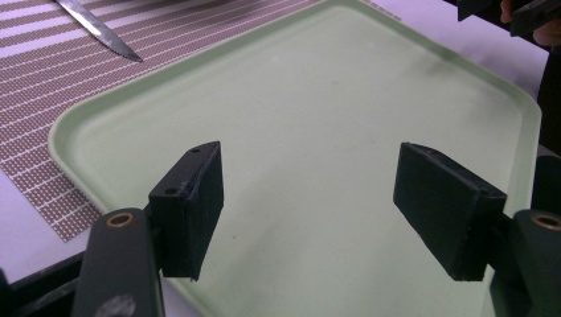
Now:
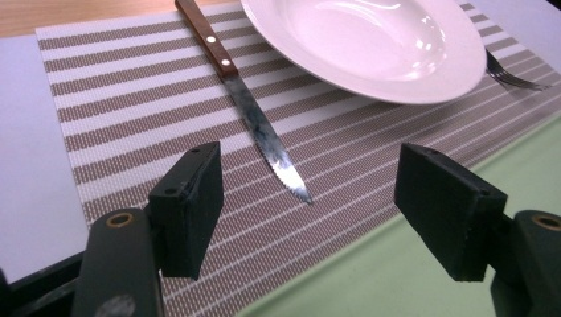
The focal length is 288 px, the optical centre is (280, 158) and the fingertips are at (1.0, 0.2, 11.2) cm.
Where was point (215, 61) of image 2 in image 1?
out of view
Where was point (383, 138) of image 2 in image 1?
[201, 24]
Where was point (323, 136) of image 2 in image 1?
[149, 27]
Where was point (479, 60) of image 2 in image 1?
out of view
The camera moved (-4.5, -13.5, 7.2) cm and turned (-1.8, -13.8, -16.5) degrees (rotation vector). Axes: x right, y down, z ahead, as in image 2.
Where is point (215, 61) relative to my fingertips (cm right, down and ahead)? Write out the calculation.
Same point in image 1: out of view, so can't triangulate
Depth ≈ 21.1 cm
Right of the camera = (x - centre x) · depth / focal length = (215 - 280) · 21.1 / 288 = -4.8 cm
Down from the camera = (y - centre y) · depth / focal length = (61 - 158) · 21.1 / 288 = -7.1 cm
From the fingertips = (right, down, depth) - fingertips = (-4.8, -7.1, 21.1) - (1.0, 0.2, 11.2) = (-5.8, -7.3, 9.9) cm
Is that point where the fingertips would close? no
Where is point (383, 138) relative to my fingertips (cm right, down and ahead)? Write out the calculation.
Same point in image 1: (201, 24)
Lens distortion: small
Without the rotation = (201, 24) rotated by (1.8, 13.8, 16.5) degrees = (313, 9)
Shift in y = 9 - 138 = -129 px
Pixels from centre = 9 - 158 = -149 px
Depth = (focal length · move down - pixels from centre · move ahead) / shift = (288 · (-13.5) - (-149) · 7.2) / (-129) = (-3888 - (-1072.8)) / (-129) = -2815.2 / (-129) = 21.8 cm
Right of the camera = (x - centre x) · depth / focal length = (383 - 280) · 21.8 / 288 = 7.8 cm
Down from the camera = (y - centre y) · depth / focal length = (138 - 158) · 21.8 / 288 = -1.5 cm
From the fingertips = (right, down, depth) - fingertips = (7.8, -1.5, 21.8) - (1.0, 0.2, 11.2) = (6.8, -1.7, 10.6) cm
Is that point where the fingertips would close? no
